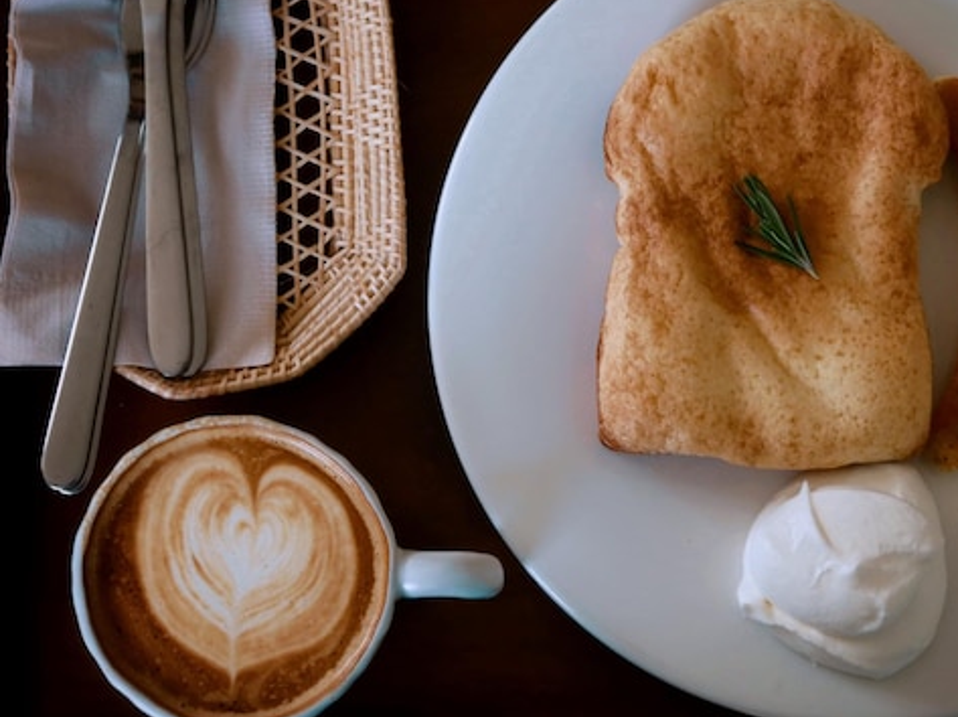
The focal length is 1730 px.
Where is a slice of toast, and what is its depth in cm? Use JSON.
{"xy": [736, 300], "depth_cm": 53.0}
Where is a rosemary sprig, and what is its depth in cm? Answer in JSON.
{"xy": [774, 227], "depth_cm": 52.1}
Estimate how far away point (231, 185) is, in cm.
56.3
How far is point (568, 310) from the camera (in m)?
0.546
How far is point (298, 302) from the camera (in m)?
0.558
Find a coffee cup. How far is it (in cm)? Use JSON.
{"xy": [246, 578], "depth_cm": 48.6}
